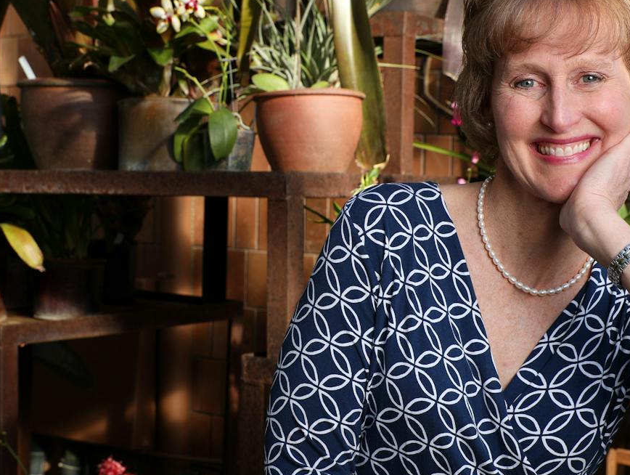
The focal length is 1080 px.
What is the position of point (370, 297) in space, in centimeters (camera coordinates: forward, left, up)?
(133, -7, -7)

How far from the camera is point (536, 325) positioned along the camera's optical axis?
4.50 feet

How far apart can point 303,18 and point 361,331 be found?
1.07m

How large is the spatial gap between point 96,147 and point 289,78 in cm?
42

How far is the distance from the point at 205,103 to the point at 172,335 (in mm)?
1602

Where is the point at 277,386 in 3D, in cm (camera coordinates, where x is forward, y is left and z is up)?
(131, 5, -18)

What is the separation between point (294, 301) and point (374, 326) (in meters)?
0.58

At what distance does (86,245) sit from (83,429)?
4.39 ft

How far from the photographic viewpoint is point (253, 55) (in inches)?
85.6

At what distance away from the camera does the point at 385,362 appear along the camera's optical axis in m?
1.32

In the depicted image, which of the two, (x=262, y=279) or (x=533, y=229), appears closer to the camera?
(x=533, y=229)

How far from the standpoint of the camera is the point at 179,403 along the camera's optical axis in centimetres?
351

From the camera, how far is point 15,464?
2303 millimetres

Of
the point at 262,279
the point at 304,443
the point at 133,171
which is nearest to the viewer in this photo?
the point at 304,443

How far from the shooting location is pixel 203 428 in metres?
3.46

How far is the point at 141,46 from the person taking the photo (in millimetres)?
2135

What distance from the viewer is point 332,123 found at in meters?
1.99

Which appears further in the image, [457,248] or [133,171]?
[133,171]

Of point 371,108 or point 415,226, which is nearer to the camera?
point 415,226

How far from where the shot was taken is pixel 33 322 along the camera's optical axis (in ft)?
7.36

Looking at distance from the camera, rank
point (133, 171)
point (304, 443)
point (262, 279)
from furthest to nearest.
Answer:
point (262, 279) > point (133, 171) > point (304, 443)

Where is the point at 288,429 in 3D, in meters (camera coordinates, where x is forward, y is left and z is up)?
(1.28, 0.03, -0.23)

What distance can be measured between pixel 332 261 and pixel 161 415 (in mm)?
2330
